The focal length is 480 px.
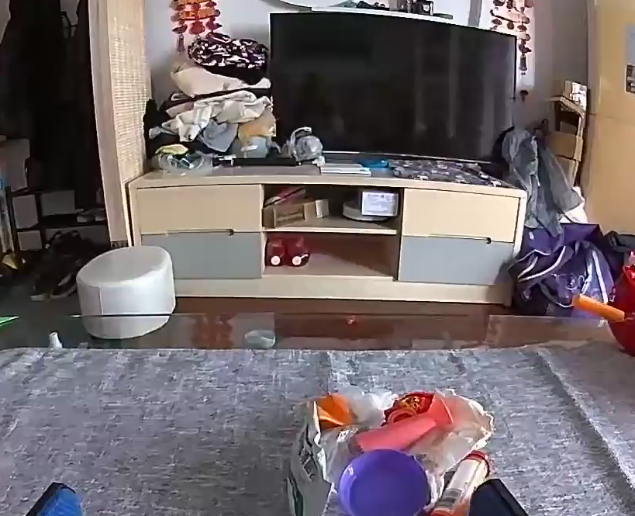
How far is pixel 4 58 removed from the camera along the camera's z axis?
163.7 cm

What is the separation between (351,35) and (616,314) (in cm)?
164.7

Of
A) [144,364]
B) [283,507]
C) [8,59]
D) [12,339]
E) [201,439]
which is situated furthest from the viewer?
[8,59]

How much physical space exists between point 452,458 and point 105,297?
45.98 inches

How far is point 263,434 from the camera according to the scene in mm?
456

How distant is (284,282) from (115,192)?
70.1 centimetres

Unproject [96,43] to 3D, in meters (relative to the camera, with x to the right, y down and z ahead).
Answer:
(-0.722, -0.772, 1.405)

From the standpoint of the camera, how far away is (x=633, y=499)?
34.8 centimetres

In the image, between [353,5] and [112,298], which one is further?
[353,5]

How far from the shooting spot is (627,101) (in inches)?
65.93

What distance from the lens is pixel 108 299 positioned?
128.8cm

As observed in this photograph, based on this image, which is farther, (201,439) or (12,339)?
(12,339)

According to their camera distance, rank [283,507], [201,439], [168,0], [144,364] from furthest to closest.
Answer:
[168,0] → [144,364] → [201,439] → [283,507]

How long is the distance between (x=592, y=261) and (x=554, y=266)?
167 mm

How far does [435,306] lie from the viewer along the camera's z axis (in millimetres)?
1769

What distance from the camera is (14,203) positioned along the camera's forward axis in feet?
6.366

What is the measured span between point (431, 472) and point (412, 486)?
20mm

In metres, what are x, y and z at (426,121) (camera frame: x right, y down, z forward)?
(0.470, -0.604, 1.993)

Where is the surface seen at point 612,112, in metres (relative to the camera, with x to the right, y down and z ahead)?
(1.272, -0.689, 1.729)

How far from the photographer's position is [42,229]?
1.998 m

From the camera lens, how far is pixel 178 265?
1.725 m

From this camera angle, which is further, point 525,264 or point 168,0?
point 168,0

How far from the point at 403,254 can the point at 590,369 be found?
116.9 cm
